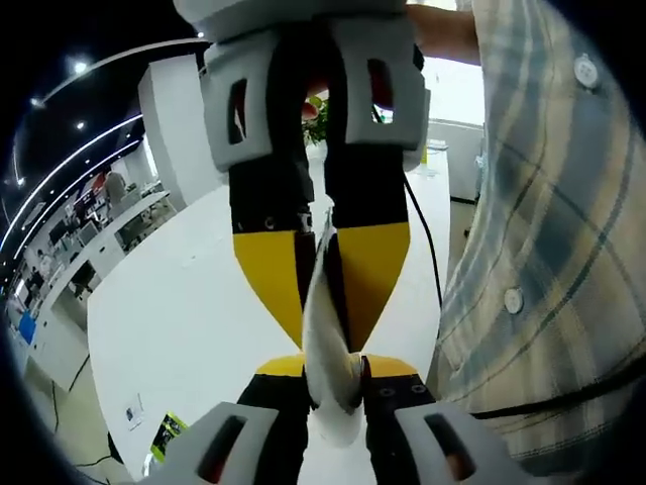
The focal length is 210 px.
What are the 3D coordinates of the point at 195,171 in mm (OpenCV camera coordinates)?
(-1724, -1060, 2117)

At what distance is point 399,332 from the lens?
0.878 ft

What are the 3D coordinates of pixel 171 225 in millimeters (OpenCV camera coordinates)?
(-738, -137, 762)

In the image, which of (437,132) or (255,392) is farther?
(437,132)

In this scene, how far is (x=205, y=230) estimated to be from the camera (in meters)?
0.619

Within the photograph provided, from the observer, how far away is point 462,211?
69.82 inches

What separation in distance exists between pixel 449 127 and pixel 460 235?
42.29 inches

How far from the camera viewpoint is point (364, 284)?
6.3cm

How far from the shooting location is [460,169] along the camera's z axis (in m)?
1.751

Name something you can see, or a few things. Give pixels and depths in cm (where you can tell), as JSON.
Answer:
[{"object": "plaid shirt", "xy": [545, 253]}, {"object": "white table", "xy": [183, 303], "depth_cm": 36.5}]

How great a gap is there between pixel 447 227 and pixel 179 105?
2931mm

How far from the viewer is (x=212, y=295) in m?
0.375

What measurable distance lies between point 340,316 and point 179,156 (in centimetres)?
281.9

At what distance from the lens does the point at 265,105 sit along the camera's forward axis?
0.051 m

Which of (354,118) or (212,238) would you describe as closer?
(354,118)

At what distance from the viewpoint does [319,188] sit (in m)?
0.716

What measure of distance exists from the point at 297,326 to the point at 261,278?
2.1cm
